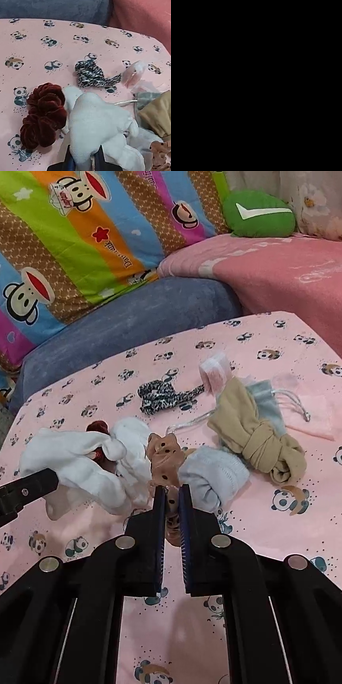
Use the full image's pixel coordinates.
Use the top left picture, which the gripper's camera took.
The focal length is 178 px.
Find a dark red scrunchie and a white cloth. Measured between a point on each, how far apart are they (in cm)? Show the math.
Dark red scrunchie: pixel (43, 118), depth ~ 20.6 cm
White cloth: pixel (97, 124), depth ~ 11.1 cm
Offset across the image ~ 5.7 cm
Depth offset = 20.6 - 11.1 = 9.5 cm
Distance = sqrt(offset across the image**2 + depth offset**2) = sqrt(5.7**2 + 9.5**2) = 11.1 cm
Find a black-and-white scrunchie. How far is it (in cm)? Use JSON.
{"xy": [91, 73], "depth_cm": 28.4}
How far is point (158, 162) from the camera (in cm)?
16.4
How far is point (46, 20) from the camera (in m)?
0.390
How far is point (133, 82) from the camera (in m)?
0.309
